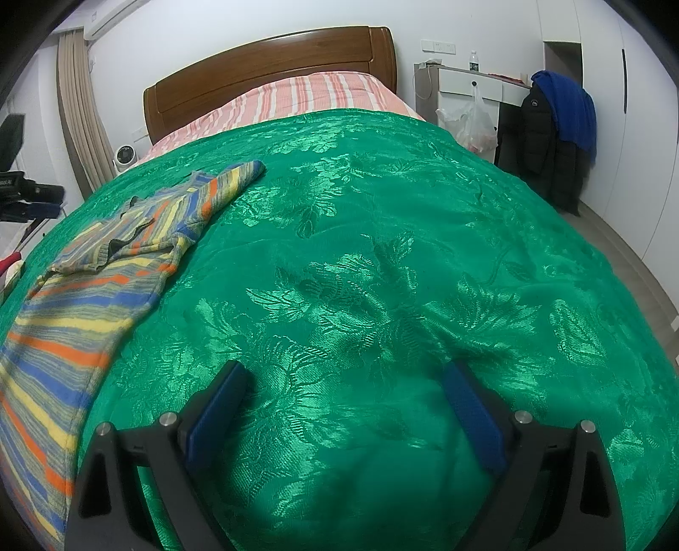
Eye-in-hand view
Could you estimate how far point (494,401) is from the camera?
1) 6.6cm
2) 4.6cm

1)

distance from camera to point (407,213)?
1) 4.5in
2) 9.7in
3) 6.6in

3)

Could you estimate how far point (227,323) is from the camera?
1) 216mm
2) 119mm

2)

